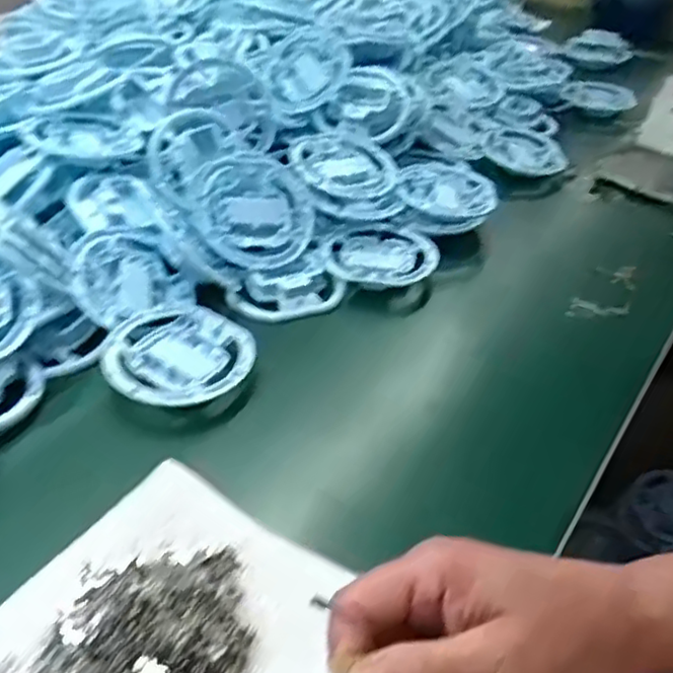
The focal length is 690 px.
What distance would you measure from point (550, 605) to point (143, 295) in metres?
0.42

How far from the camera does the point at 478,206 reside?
2.217 feet

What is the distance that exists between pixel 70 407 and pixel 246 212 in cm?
23.4

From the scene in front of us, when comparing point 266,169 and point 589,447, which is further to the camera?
point 589,447

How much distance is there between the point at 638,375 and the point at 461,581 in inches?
21.77

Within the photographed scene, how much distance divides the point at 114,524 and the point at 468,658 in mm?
228

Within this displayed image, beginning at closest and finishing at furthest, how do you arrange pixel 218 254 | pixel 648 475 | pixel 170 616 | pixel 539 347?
pixel 170 616 < pixel 218 254 < pixel 539 347 < pixel 648 475

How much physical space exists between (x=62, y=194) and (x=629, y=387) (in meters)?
0.61

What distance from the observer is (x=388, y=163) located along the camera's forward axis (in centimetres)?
70.8

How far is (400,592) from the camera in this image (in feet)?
0.91

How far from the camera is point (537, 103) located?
0.86 meters

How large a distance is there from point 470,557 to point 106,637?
0.19m

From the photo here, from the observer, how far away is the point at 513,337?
2.506 feet

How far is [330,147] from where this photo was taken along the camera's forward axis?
0.71m

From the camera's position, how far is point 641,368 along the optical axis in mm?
746

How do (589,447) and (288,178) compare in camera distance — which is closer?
(288,178)

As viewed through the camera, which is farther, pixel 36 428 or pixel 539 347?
pixel 539 347

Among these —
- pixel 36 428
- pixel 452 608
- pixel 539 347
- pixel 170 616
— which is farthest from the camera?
pixel 539 347

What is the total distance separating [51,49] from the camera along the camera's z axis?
765mm

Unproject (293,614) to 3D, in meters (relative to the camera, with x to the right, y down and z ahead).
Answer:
(-0.023, 0.147, 0.365)

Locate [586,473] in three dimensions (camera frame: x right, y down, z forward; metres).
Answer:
(0.301, 0.166, 0.834)

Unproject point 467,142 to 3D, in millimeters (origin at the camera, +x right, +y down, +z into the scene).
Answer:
(156, -230, 819)

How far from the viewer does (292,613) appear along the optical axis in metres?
0.37
